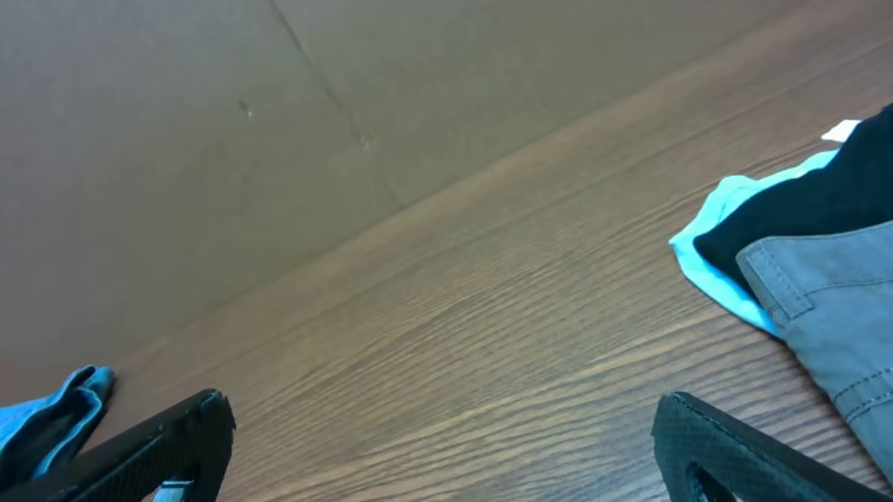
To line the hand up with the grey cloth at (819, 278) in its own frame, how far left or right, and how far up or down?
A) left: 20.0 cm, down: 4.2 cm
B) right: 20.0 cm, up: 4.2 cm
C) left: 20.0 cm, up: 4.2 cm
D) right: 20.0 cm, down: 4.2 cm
D

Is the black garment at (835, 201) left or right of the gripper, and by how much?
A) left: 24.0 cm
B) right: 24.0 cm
B

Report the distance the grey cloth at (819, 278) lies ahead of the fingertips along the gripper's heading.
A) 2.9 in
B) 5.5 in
B

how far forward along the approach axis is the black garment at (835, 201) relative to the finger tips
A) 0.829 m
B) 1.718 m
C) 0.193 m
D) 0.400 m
C

